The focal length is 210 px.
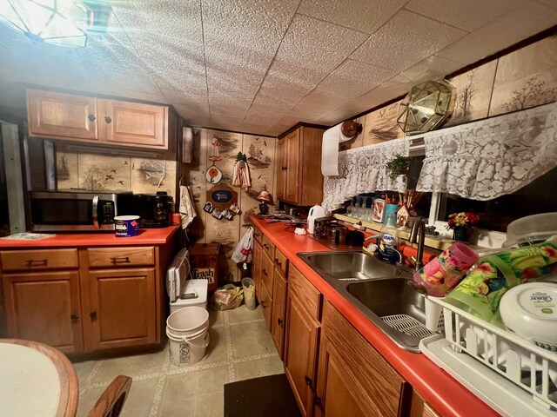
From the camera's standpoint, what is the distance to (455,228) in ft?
3.71

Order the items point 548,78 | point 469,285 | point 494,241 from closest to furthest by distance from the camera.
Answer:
point 469,285 → point 548,78 → point 494,241

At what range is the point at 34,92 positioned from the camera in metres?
1.63

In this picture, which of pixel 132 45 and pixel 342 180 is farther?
pixel 342 180

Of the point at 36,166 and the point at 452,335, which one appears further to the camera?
the point at 36,166

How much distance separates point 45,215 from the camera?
164 cm

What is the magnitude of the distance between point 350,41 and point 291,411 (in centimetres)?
211

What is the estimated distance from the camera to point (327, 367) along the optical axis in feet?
3.14

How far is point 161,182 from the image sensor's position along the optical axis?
7.20ft

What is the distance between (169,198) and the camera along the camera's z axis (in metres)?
2.02

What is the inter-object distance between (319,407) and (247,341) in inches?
40.7

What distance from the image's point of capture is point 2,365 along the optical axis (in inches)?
27.6

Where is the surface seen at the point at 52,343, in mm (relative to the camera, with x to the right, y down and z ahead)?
(-1636, 981, 1527)

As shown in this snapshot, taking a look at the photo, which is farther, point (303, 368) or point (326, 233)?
point (326, 233)

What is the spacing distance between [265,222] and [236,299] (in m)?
0.93

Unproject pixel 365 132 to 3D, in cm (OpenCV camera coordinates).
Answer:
(75, -66, 183)

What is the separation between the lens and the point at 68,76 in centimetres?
149

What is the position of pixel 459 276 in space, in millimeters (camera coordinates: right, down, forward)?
(536, 203, 626)

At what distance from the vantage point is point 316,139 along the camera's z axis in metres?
2.27

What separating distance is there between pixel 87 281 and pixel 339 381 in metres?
1.80

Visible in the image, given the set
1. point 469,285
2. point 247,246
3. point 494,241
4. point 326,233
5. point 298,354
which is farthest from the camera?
point 247,246

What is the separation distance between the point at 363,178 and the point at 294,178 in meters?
0.80

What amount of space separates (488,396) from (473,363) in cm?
10
